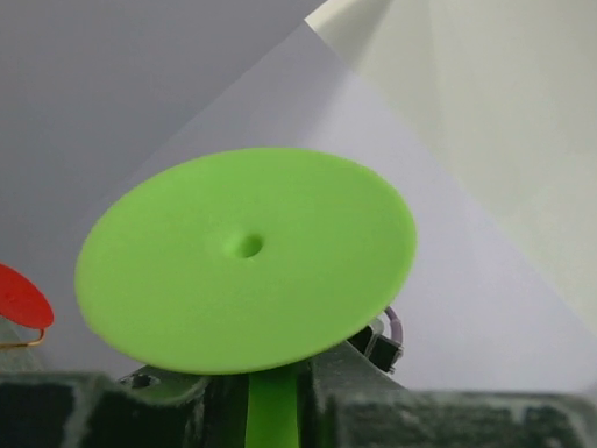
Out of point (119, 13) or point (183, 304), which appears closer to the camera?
point (183, 304)

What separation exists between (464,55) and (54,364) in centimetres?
108.7

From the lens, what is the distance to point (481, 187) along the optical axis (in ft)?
3.097

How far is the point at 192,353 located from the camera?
84 mm

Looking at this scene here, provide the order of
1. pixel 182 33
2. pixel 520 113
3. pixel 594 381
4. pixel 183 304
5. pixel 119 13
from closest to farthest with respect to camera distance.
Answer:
pixel 183 304 < pixel 119 13 < pixel 182 33 < pixel 594 381 < pixel 520 113

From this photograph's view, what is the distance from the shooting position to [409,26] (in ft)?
3.324

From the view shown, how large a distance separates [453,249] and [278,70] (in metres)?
0.528

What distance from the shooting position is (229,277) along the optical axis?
0.098 metres

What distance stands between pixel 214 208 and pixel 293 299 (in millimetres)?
36

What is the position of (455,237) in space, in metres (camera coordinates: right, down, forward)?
(0.318, 0.029, 0.921)

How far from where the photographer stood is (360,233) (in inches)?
4.02

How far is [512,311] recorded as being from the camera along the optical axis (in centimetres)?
89.5

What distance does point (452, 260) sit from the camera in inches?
35.93

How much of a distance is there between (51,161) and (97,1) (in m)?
0.306

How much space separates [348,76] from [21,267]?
2.710ft

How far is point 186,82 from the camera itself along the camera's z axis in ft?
2.931

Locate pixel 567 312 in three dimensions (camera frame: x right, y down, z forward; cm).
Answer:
(53.3, 17.6, 89.1)

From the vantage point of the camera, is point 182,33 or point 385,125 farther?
point 385,125

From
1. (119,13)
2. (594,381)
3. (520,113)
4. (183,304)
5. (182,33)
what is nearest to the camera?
(183,304)

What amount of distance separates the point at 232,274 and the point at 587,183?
1032 millimetres

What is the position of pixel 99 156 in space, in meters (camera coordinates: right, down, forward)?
(-0.387, -0.131, 0.885)

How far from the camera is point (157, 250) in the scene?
0.345ft

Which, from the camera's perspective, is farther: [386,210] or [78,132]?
[78,132]
